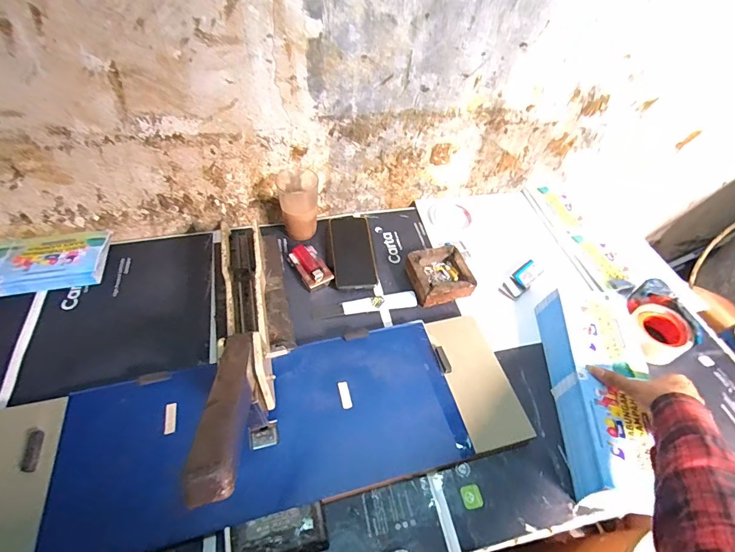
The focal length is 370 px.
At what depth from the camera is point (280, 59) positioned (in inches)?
22.20

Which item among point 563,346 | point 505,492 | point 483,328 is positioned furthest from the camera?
point 483,328

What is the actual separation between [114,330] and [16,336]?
14.4 cm

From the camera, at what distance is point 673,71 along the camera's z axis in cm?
72.5

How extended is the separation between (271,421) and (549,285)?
1.755ft

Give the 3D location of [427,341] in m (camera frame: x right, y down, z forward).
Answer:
(0.095, 0.103, 0.589)

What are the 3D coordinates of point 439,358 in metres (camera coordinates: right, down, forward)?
(0.110, 0.126, 0.571)

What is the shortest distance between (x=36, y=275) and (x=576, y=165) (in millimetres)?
1110

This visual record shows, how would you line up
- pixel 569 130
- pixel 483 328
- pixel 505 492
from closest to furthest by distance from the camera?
1. pixel 505 492
2. pixel 483 328
3. pixel 569 130

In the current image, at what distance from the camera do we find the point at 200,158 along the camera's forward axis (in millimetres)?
659

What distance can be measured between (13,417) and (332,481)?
0.441 metres

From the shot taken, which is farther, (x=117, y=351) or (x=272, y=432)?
(x=117, y=351)

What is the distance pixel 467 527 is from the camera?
46.5 centimetres

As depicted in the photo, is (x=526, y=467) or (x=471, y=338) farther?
(x=471, y=338)

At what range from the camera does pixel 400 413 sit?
51.9 centimetres

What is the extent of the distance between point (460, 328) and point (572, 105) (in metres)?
0.505

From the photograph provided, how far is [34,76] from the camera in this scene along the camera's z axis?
0.531 metres

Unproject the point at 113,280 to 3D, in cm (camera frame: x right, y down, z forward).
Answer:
(-46.2, 0.8, 68.1)

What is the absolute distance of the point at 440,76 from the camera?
0.632 m

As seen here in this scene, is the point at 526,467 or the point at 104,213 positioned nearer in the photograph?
the point at 526,467

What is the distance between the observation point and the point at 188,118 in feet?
1.966

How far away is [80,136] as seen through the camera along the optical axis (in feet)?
1.952

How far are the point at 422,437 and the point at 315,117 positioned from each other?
0.533 metres
